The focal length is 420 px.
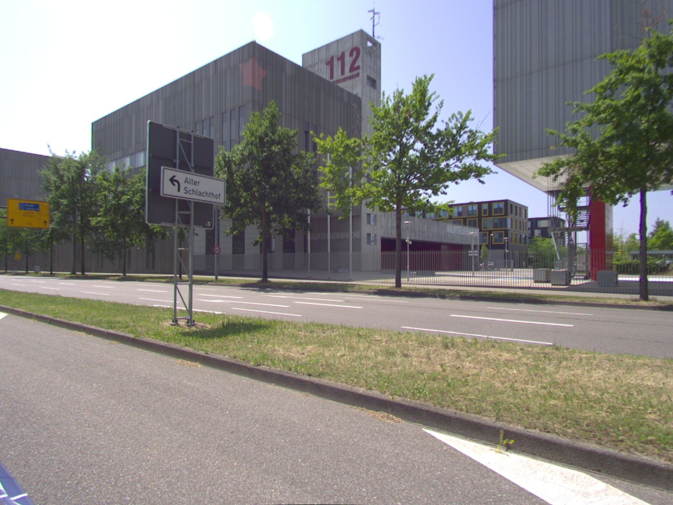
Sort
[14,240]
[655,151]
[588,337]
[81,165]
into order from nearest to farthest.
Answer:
[588,337], [655,151], [81,165], [14,240]

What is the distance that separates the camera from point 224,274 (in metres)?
41.1

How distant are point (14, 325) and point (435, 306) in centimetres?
1220

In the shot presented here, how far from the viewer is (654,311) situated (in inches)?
545

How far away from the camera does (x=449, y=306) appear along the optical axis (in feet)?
48.2

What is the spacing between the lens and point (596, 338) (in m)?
8.34

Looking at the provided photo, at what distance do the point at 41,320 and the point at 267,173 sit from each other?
1986 cm

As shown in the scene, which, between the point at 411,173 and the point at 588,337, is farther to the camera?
the point at 411,173

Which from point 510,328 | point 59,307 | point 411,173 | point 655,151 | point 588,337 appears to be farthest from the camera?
point 411,173

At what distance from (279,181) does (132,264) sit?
32.6 meters

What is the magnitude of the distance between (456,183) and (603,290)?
9670 millimetres

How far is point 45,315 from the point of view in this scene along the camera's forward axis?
32.6 ft

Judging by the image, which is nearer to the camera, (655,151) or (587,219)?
(655,151)

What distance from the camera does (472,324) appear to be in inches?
395

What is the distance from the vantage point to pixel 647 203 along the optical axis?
1553 cm

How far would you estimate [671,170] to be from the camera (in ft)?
51.2

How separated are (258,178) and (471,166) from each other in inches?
484

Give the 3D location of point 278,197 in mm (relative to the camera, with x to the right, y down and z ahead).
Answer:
(-4002, -3685, 28831)

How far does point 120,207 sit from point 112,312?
3230 cm

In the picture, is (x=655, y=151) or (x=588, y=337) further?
(x=655, y=151)

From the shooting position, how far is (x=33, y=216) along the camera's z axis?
44.5m

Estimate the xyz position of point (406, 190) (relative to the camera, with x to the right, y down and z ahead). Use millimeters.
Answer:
(3591, -3084, 21651)

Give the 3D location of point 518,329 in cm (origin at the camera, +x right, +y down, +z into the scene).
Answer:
(392, 162, 926)
